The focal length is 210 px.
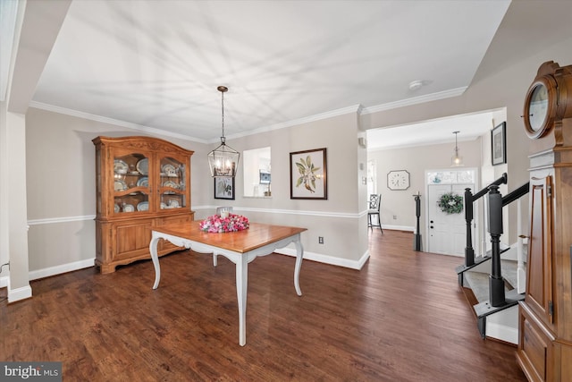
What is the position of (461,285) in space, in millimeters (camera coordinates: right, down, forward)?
(2209, 1192, 2609)

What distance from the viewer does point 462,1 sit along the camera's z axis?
136 cm

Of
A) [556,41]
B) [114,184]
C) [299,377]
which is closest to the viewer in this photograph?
[299,377]

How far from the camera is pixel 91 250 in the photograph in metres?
3.35

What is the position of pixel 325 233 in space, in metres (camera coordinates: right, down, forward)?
(0.67, 0.72, 3.47)

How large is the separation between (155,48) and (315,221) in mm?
2993

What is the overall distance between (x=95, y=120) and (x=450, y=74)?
16.5 feet

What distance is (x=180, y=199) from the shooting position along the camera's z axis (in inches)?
165

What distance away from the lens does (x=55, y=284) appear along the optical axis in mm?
2740

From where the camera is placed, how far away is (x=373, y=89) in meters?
2.60

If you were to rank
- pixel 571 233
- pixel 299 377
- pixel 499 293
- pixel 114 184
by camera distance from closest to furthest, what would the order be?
1. pixel 571 233
2. pixel 299 377
3. pixel 499 293
4. pixel 114 184

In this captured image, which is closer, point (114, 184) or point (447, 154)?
point (114, 184)

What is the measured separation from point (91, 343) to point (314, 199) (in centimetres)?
301

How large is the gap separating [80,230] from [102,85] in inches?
90.9

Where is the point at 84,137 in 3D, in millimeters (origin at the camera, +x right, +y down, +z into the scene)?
(-3193, -850, 3287)

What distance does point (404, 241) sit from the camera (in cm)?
490

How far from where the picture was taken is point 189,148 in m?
4.73

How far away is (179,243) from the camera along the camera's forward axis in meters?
2.23

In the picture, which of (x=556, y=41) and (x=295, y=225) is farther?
(x=295, y=225)

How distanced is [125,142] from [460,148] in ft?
24.1

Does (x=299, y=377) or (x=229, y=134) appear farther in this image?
(x=229, y=134)

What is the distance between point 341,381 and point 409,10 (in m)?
2.53

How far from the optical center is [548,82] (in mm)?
1131
